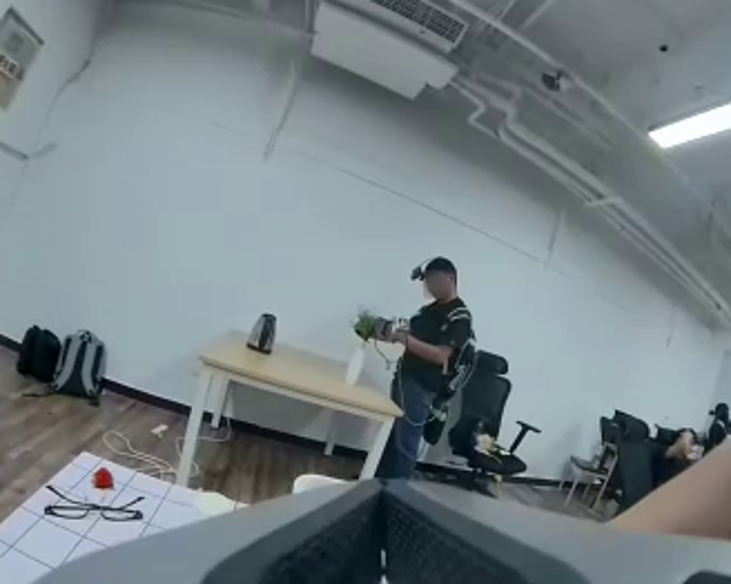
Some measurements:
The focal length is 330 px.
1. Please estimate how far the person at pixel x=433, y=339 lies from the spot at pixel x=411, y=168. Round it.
I get 148 cm.
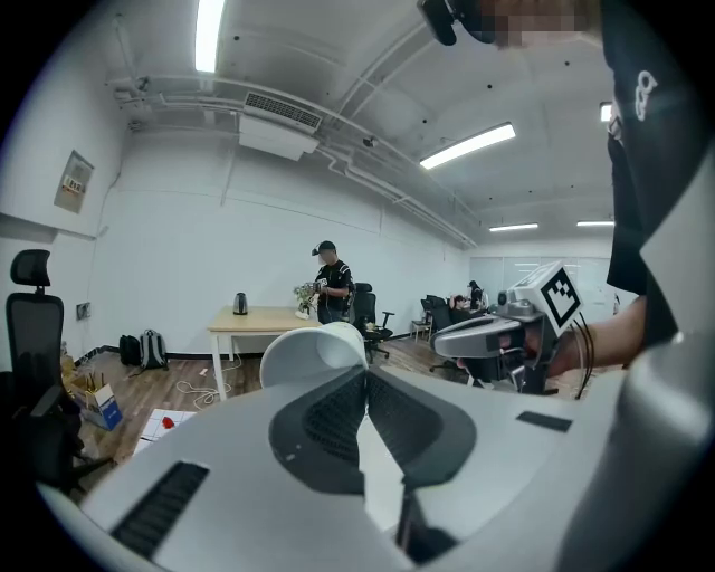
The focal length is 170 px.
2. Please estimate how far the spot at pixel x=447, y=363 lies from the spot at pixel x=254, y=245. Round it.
I get 336 cm.
